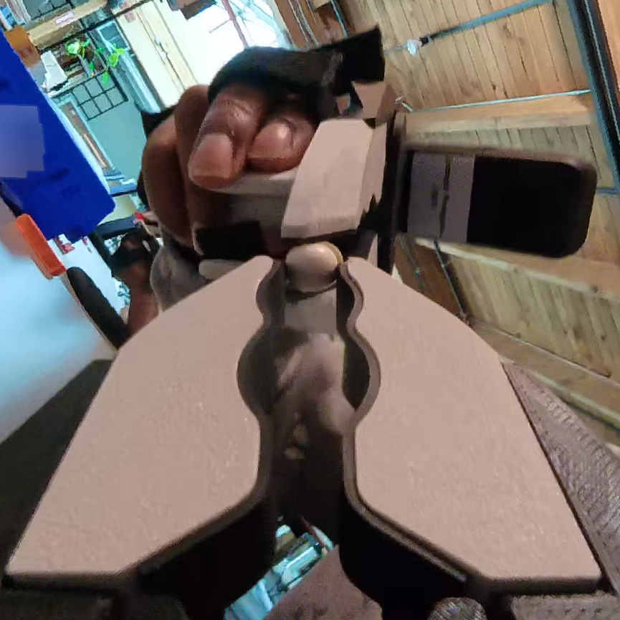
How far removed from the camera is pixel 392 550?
2.68 inches

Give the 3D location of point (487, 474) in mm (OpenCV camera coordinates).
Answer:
(23, 21, 75)

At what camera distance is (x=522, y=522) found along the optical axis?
6.9cm

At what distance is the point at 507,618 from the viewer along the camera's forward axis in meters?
0.061

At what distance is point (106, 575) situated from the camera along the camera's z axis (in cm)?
6.3

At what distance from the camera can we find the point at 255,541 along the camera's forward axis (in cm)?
7.2

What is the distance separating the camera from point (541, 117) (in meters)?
3.448

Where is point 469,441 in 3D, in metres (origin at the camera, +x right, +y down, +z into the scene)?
(0.022, 0.018, 0.080)

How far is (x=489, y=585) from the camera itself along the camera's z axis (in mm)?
63

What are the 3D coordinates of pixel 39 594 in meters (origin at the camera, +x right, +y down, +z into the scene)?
(-0.028, 0.030, 0.062)

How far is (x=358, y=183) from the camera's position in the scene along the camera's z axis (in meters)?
0.159

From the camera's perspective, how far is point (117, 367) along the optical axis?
0.304ft
